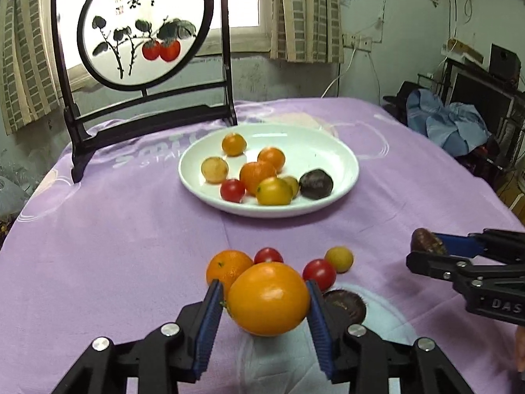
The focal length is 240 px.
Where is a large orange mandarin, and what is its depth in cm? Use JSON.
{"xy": [267, 299], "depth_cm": 9.6}
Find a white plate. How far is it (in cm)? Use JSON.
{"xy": [309, 149], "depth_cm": 39.0}
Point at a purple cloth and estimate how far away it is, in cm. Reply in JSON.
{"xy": [107, 255], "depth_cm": 23.4}
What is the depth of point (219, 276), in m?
0.187
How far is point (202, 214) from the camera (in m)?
0.282
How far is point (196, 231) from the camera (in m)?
0.262
